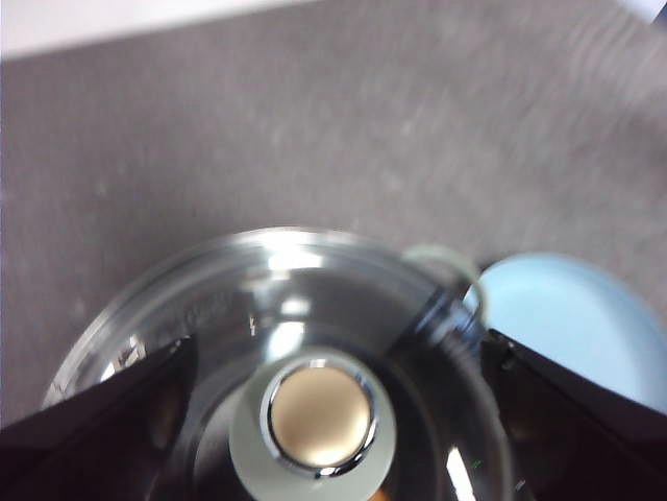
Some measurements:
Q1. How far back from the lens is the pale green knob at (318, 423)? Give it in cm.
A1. 18.5 centimetres

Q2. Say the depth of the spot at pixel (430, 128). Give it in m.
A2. 0.564 metres

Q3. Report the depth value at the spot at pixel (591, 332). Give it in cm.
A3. 44.6 centimetres

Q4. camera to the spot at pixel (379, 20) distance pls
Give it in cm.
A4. 66.8 centimetres

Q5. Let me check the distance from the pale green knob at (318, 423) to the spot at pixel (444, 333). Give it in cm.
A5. 12.7 centimetres

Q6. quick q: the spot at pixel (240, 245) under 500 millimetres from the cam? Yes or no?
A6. Yes

